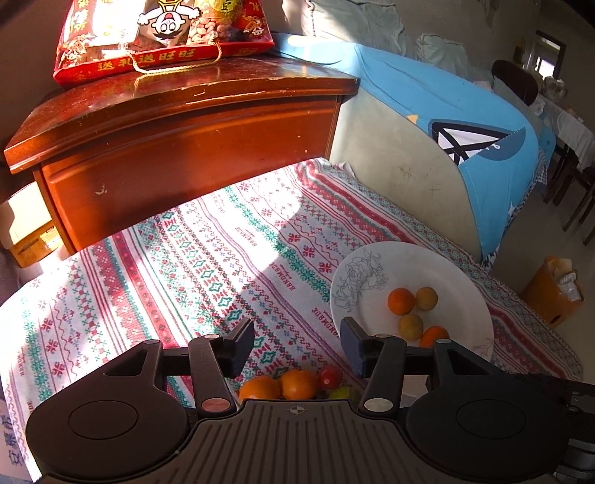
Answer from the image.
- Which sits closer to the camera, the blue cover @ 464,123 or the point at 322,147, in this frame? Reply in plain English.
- Of the blue cover @ 464,123 and the point at 322,147, the camera is closer to the blue cover @ 464,123.
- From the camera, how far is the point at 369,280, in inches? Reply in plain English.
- The point at 369,280 is at a depth of 12.0 in.
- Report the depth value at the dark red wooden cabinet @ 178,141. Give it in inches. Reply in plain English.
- The dark red wooden cabinet @ 178,141 lies at roughly 11.0 in from the camera.
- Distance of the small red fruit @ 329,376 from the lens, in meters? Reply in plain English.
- From the lens, the small red fruit @ 329,376 is about 0.205 m away.
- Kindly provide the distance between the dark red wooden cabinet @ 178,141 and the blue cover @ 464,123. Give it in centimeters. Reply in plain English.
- Measured in 3D, the distance from the dark red wooden cabinet @ 178,141 to the blue cover @ 464,123 is 35.6 cm.
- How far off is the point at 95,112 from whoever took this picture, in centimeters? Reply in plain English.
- The range from the camera to the point at 95,112 is 18.1 cm.
